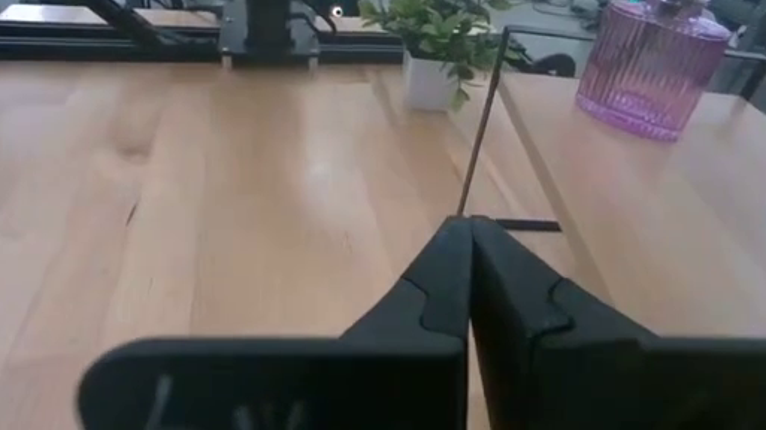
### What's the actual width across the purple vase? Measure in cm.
6.7 centimeters

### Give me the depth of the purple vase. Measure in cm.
27.8 centimeters

